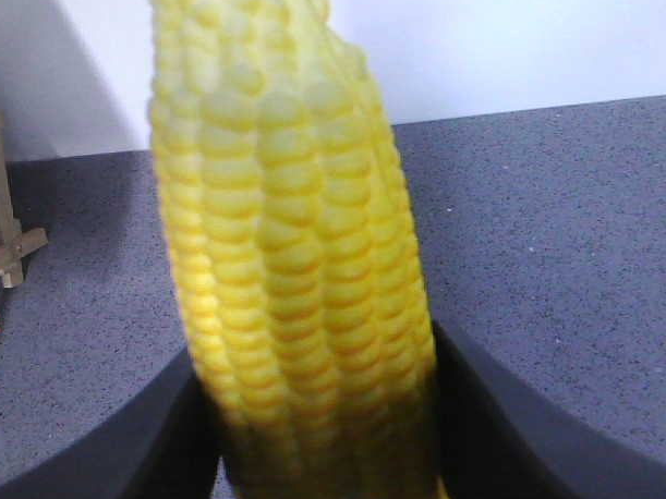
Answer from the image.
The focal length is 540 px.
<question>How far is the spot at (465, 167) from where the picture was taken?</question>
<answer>50.7 cm</answer>
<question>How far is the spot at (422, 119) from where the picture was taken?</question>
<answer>53.9 cm</answer>
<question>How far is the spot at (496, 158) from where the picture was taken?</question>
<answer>50.6 cm</answer>
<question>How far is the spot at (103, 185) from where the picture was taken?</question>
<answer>57.2 cm</answer>
